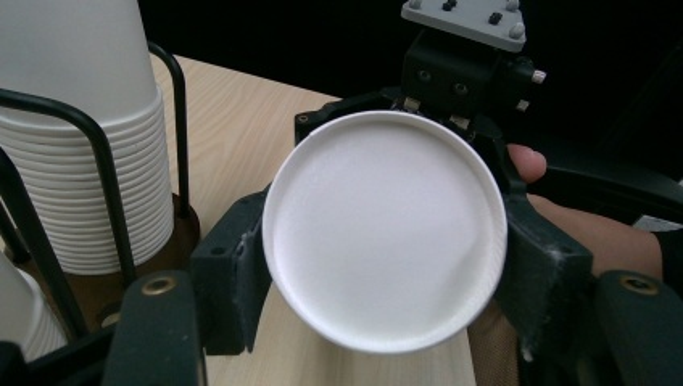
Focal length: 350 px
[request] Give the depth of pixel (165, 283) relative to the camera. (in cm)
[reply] around 7 centimeters
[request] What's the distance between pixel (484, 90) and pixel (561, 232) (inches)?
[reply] around 4 inches
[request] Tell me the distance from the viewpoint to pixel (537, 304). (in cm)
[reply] around 7 centimeters
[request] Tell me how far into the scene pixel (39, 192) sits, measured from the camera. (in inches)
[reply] around 6 inches
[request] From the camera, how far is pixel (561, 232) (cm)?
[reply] around 8 centimeters
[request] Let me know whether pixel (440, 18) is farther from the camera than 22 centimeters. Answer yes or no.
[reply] no
